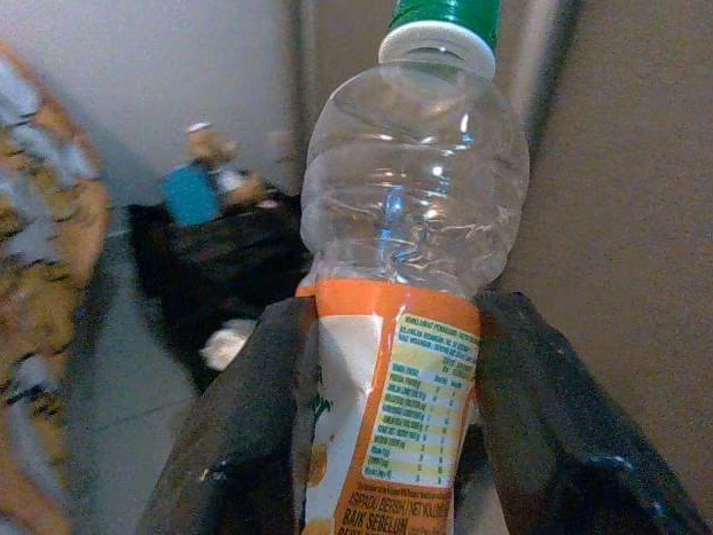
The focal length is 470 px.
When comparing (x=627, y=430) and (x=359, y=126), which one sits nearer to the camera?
(x=627, y=430)

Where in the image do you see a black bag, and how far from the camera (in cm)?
[224,281], 86.6 cm

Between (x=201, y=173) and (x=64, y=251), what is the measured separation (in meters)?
0.28

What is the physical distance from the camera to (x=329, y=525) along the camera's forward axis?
0.08 metres

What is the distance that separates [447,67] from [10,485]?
0.51 meters

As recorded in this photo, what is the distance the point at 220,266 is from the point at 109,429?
36.9 centimetres

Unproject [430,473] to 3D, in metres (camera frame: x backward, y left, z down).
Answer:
(-0.086, -0.014, 0.038)

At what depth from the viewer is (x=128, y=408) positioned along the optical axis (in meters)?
0.91

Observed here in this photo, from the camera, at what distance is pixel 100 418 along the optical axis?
2.901ft

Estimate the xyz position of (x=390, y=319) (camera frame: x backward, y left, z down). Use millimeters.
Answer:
(-86, -6, 9)

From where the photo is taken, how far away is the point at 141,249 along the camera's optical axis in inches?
37.52

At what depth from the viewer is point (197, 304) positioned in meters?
0.88

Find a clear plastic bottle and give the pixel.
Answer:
[406, 257]

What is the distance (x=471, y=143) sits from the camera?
0.10 meters

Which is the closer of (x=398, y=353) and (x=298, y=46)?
(x=398, y=353)

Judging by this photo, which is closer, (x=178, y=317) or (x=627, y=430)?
(x=627, y=430)

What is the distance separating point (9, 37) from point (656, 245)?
3.717 feet

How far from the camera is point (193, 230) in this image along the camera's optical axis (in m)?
0.87

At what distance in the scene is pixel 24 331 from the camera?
0.57 meters
